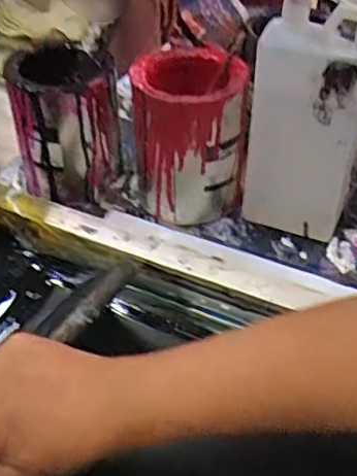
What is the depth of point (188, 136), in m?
0.572
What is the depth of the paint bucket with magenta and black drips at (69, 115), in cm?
65.0
